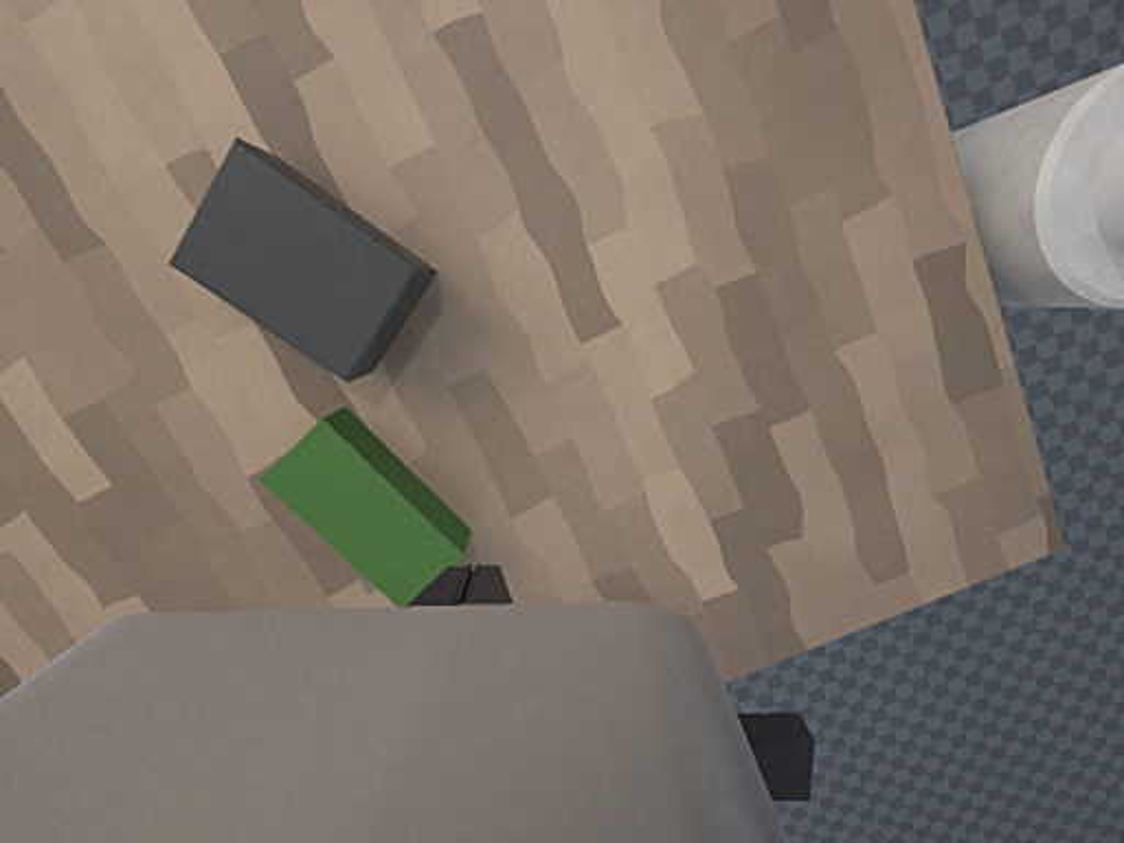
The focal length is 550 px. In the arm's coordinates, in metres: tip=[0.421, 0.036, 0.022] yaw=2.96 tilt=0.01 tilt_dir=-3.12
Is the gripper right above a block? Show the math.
Block: pixel (369, 506)
Where the gripper would land: (515, 440)
Error right in the picture ≈ -0.057 m
Error up in the picture ≈ -0.020 m
Picture right, in the arm's axes = (cos(yaw), sin(yaw)) = (cos(2.96), sin(2.96)) = (-0.984, 0.181)
Picture up, in the arm's axes = (-sin(yaw), cos(yaw)) = (-0.181, -0.984)
Move = error right × picture right + error up × picture up = -0.057 × (-0.984, 0.181) + (-0.020) × (-0.181, -0.984) = (0.060, 0.009) m
Target = tip + move = (0.421, 0.036) + (0.060, 0.009) = (0.481, 0.045) m
Distance to move = √(0.060² + 0.009²) = 0.061 m
Lined up (within 0.02 m)? 0.061 ≥ 0.02, so no
